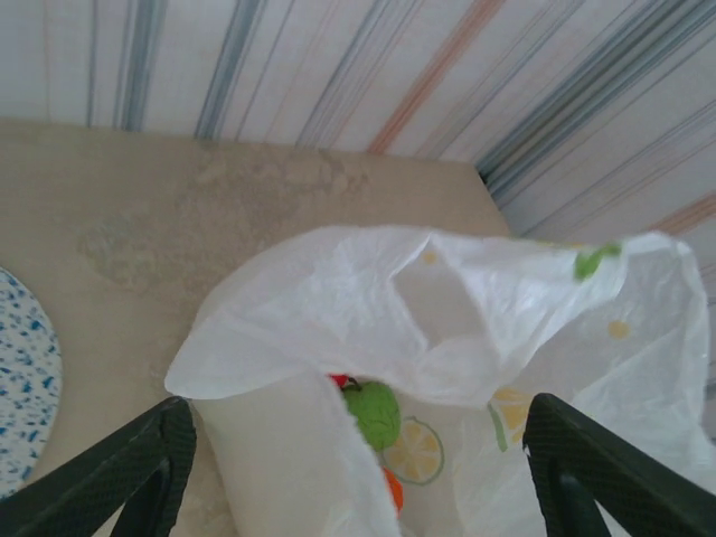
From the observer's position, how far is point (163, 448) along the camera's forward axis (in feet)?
0.283

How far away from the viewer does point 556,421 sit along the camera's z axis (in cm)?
8.4

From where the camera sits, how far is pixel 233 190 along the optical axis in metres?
0.508

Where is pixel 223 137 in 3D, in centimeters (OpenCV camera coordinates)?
(-16.1, -15.9, 53.8)

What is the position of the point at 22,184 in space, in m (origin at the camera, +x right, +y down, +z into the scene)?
(-0.299, -0.074, 0.390)

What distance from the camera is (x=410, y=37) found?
506 millimetres

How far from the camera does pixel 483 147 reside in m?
0.788

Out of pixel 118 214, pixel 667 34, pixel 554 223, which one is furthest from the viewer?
pixel 554 223

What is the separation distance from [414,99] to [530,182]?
319 millimetres

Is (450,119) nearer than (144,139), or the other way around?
(144,139)

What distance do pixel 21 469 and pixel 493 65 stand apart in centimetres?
66.4

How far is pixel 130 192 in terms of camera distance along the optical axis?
1.441 feet

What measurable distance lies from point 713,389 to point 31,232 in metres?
0.847

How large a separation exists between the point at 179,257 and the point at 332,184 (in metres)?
0.246

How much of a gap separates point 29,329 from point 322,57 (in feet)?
1.270

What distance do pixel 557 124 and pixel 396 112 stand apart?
1.041 ft

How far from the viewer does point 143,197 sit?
1.458ft

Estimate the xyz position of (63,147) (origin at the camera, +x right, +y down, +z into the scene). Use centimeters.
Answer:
(-28.7, -11.7, 42.7)

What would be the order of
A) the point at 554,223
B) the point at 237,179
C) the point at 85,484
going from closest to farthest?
the point at 85,484, the point at 237,179, the point at 554,223

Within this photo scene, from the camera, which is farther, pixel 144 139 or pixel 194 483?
pixel 144 139

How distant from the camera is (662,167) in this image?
635 mm

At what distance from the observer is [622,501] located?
0.068m

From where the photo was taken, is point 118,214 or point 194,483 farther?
point 118,214
